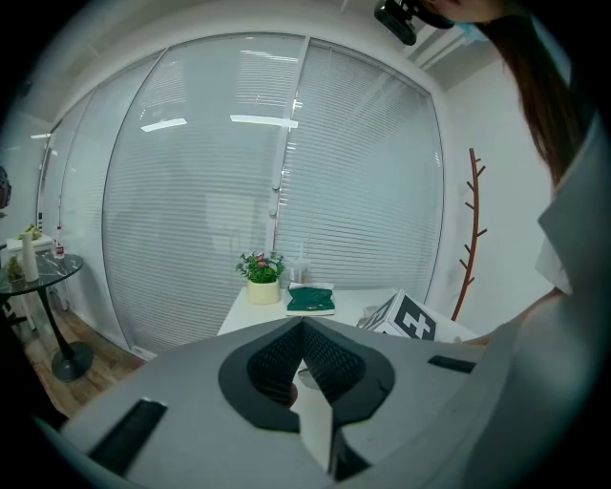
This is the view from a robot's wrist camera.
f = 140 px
measured depth of point <354, 255>:
69 cm
viewer distance to point <347, 191>:
64 cm
depth of point <412, 317>:
11 cm
lens-to-point <390, 224> distance:
71 cm
point <203, 320> depth from viewpoint:
59 cm
line length point <390, 224> to point <270, 286>:
67 cm
